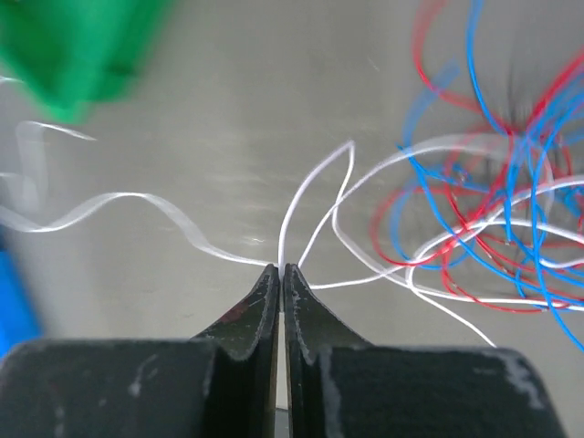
In the real scene, point [510, 337] and point [574, 156] are separated by 5.1 inches, point to point.
In the real scene, point [156, 14] and point [458, 333] are separated by 12.7 inches, point to point.
In the real scene, point [93, 264] and point [399, 68] are separated by 14.4 inches, point to point.
